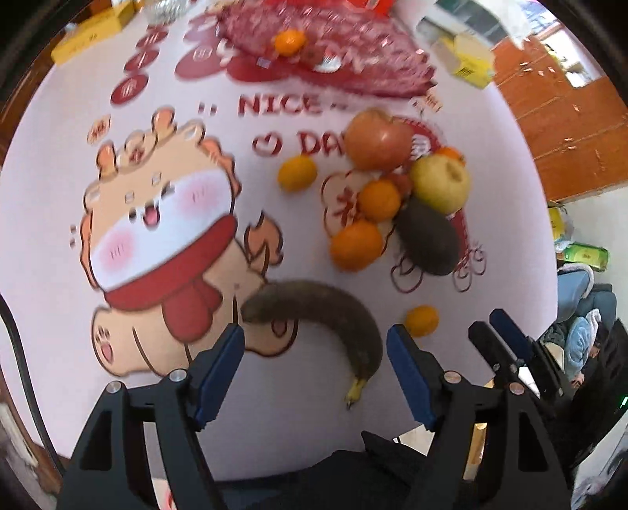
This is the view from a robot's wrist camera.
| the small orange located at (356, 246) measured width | 0.045 m |
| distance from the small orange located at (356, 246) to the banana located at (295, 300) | 0.063 m |
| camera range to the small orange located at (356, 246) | 0.186 m |
